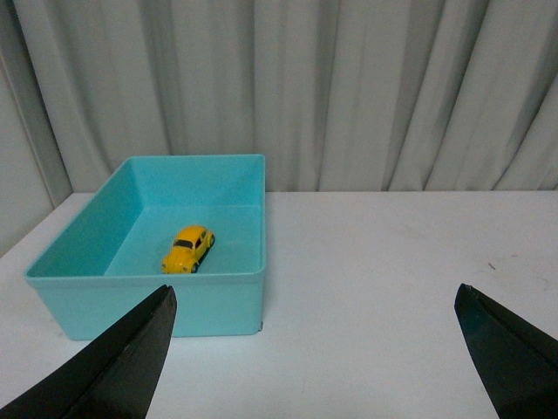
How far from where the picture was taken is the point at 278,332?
0.406 meters

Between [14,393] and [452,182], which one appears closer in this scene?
[14,393]

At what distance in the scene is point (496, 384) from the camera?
8.5 cm

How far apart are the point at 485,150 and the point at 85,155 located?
723 mm

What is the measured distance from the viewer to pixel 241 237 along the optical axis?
55.7 centimetres

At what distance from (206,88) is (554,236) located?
649 millimetres

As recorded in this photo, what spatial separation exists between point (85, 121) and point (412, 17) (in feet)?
1.812

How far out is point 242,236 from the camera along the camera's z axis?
0.559 metres

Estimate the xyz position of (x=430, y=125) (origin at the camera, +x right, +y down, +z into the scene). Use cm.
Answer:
(26.7, -15.7, 61.1)

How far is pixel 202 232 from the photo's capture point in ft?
1.633

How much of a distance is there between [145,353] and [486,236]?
64.3cm

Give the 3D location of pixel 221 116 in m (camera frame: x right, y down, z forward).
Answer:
(-0.098, -0.168, 0.598)

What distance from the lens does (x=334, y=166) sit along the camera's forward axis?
651 millimetres

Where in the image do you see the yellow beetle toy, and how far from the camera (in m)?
(189,249), 0.462 m

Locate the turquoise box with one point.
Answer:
(210, 301)

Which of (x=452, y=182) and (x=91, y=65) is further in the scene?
(x=452, y=182)

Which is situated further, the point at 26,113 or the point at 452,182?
the point at 452,182

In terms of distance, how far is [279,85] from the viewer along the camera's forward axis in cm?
56.2

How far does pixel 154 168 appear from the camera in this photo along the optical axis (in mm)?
598
